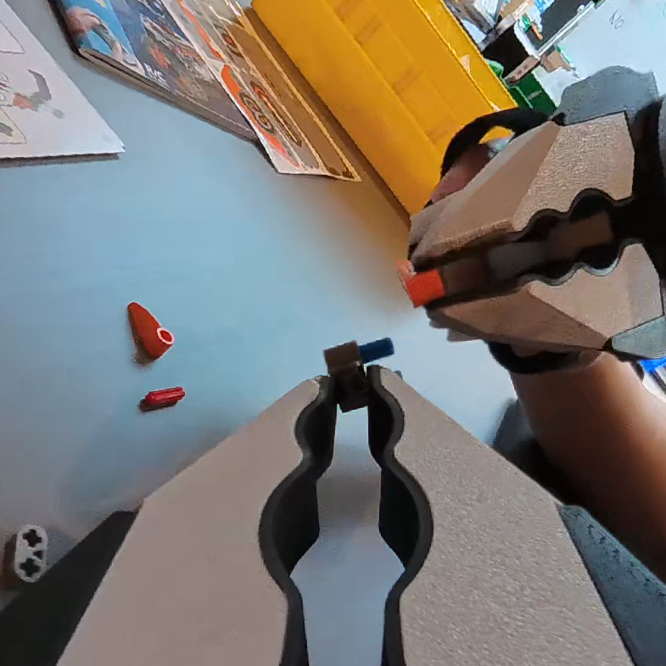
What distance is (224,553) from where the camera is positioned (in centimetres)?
8.5

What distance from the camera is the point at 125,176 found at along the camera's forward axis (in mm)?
308

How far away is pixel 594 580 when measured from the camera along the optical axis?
0.079 meters

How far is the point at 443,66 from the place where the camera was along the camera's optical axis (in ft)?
1.820

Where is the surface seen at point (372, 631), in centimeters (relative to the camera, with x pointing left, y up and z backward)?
(-1.5, -11.1, -23.7)

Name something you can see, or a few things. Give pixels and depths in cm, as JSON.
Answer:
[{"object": "short red pin", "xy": [163, 398], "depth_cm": 23.0}]

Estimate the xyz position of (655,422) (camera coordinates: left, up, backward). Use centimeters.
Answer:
(-19.2, -5.6, -39.5)

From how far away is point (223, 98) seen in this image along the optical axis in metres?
0.436

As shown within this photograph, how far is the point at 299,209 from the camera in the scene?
16.85 inches

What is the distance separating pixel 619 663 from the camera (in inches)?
2.65

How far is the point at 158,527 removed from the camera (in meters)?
0.091

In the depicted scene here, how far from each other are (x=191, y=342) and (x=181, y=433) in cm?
4.6
